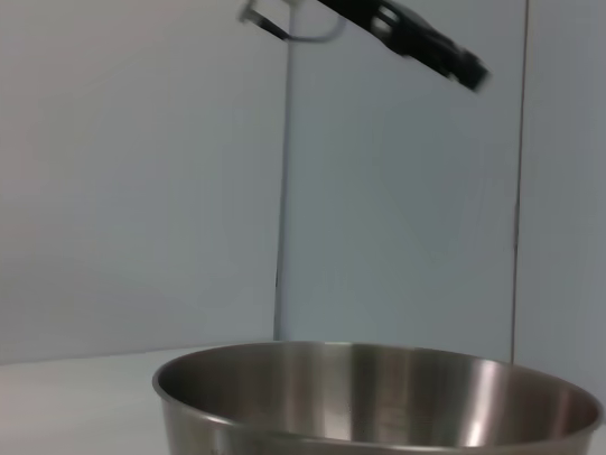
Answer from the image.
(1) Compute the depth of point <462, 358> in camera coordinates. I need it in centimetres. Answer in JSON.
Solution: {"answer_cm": 42.9}
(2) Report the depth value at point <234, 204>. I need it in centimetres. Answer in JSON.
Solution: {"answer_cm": 93.9}
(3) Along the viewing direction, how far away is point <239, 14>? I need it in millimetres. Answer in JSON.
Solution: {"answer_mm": 919}
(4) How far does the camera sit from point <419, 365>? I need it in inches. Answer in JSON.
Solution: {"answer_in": 17.4}
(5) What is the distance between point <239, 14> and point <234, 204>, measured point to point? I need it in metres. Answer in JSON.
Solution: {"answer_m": 0.256}
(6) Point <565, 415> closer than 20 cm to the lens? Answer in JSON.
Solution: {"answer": false}
